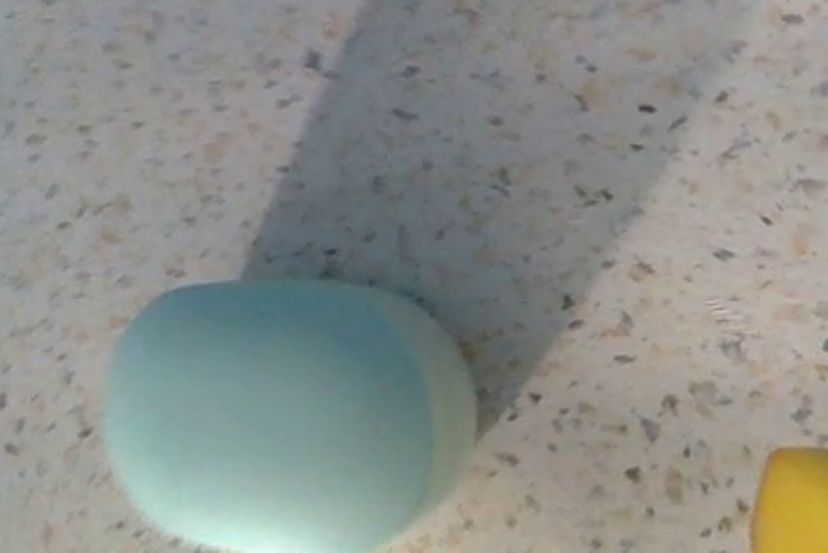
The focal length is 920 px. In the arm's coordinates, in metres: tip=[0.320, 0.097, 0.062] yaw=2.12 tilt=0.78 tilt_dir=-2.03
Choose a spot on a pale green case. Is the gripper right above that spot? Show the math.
Pale green case: at (288, 414)
Going straight down, the gripper lands at: (531, 440)
Error right in the picture: about -0.028 m
Error up in the picture: about 0.004 m
Picture right, in the arm's axes = (cos(yaw), sin(yaw)) = (cos(2.12), sin(2.12)) = (-0.522, 0.853)
Picture up, in the arm's axes = (-sin(yaw), cos(yaw)) = (-0.853, -0.522)
Move = error right * picture right + error up * picture up = -0.028 * (-0.522, 0.853) + 0.004 * (-0.853, -0.522) = (0.011, -0.026) m
New position = tip + move = (0.320, 0.097) + (0.011, -0.026) = (0.331, 0.071) m
Distance to move = sqrt(0.011^2 + (-0.026)^2) = 0.028 m
Lined up (within 0.02 m)? 0.028 >= 0.02, so no
